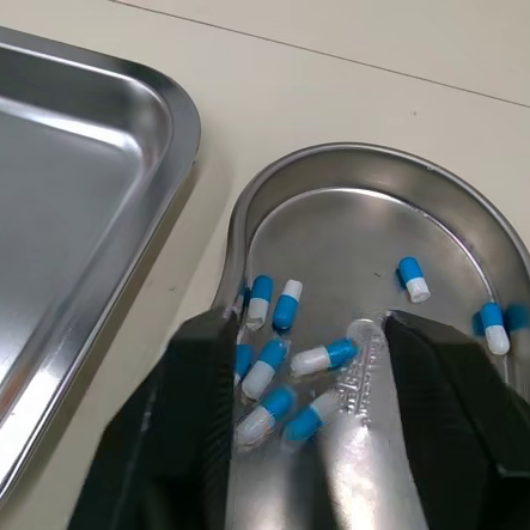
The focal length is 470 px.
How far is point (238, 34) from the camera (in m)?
0.265
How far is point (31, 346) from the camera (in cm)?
15.8
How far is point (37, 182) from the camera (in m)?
0.197
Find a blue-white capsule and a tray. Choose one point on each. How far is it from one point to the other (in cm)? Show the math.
Blue-white capsule: pixel (287, 305), depth: about 16.3 cm
Tray: pixel (58, 146), depth: about 20.8 cm
Gap in the image plane: about 12.3 cm
Depth gap = 20.8 - 16.3 = 4.5 cm
Distance = sqrt(gap in the image plane^2 + depth gap^2) = sqrt(12.3^2 + 4.5^2) = 13.1 cm
